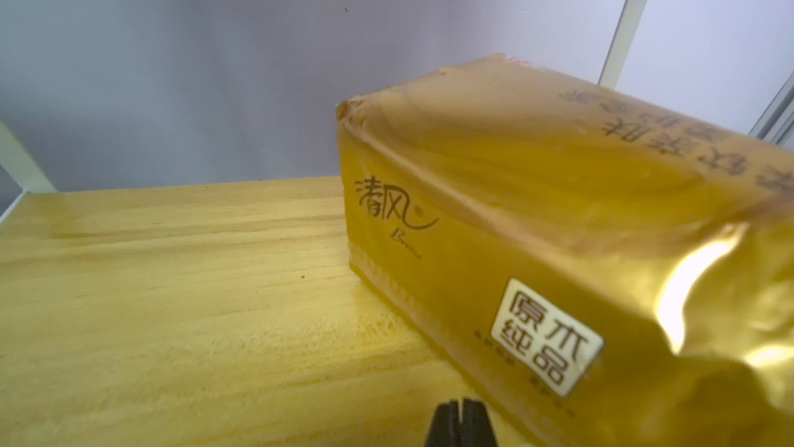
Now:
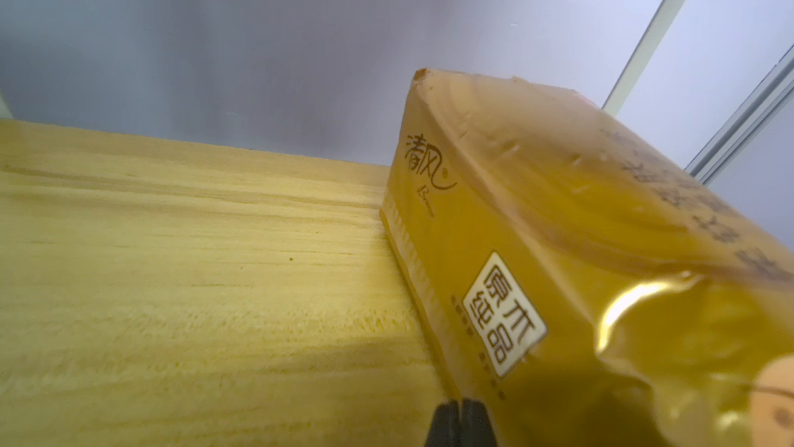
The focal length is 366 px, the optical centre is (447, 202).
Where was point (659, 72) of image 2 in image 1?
[702, 20]
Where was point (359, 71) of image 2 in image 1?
[371, 81]
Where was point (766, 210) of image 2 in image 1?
out of view
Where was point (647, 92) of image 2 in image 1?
[691, 45]
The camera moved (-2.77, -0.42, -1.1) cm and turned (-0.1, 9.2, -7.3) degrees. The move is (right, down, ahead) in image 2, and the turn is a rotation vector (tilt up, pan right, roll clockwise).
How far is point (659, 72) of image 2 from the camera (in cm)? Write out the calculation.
In image 1: (702, 20)
Lens distortion: small, but non-square pixels can throw off triangulation
Estimated depth ≈ 42.9 cm
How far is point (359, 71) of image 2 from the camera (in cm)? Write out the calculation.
In image 1: (371, 81)
Lens distortion: small, but non-square pixels can throw off triangulation
Estimated depth ≈ 32.5 cm
